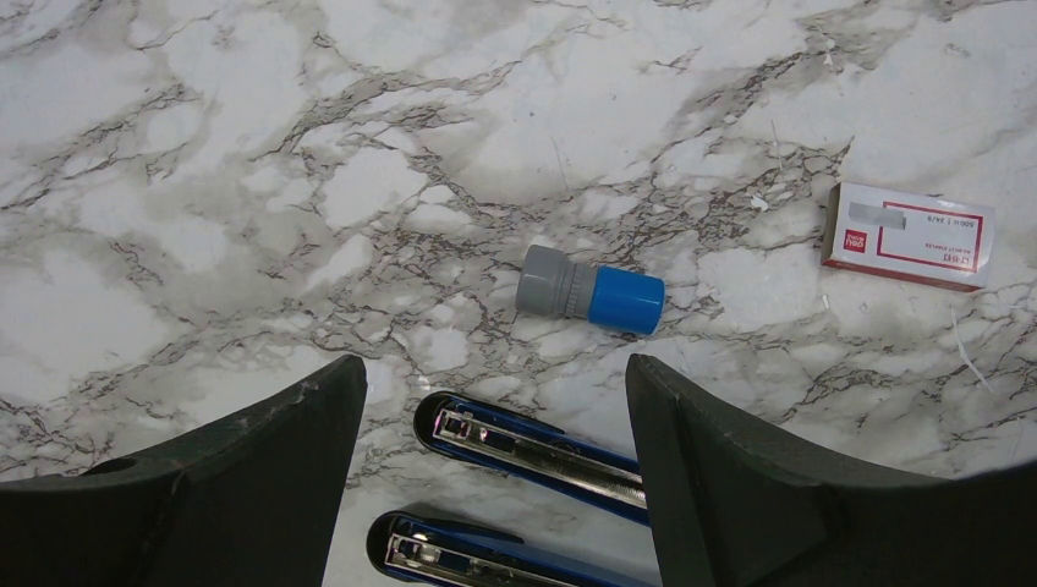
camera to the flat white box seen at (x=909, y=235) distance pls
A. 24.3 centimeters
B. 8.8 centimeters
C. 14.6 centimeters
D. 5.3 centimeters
A
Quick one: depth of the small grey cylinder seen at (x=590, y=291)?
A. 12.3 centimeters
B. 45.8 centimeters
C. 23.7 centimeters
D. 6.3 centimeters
C
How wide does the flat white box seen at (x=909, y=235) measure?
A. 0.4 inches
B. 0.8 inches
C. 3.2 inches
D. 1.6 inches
D
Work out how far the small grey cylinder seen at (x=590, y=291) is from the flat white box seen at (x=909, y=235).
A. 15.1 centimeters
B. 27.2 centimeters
A
